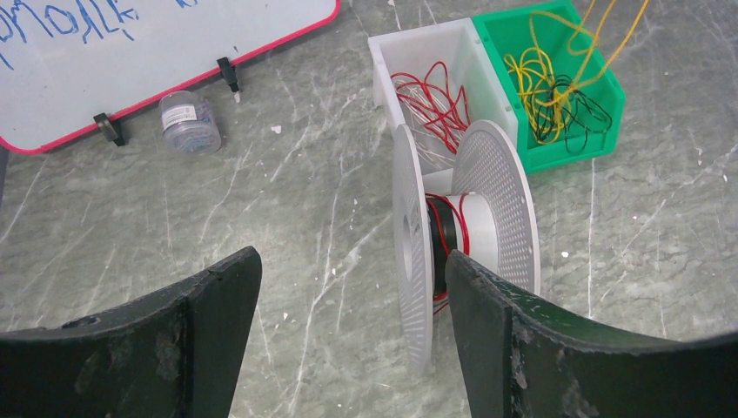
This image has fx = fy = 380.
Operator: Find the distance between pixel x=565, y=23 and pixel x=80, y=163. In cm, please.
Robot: Straight line: 59.7cm.
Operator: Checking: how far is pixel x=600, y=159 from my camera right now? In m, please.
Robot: It's about 0.450m away.
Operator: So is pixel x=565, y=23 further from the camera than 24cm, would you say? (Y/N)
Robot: Y.
